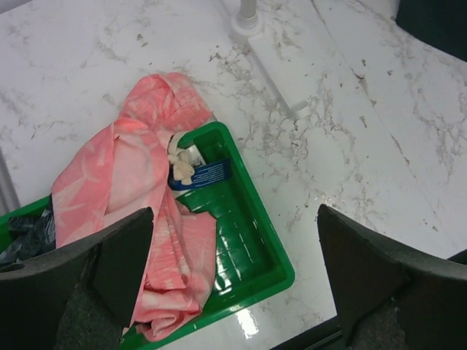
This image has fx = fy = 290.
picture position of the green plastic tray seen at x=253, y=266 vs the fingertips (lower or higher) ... lower
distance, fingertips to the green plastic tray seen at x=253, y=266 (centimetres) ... 31
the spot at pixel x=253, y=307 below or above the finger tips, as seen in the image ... below
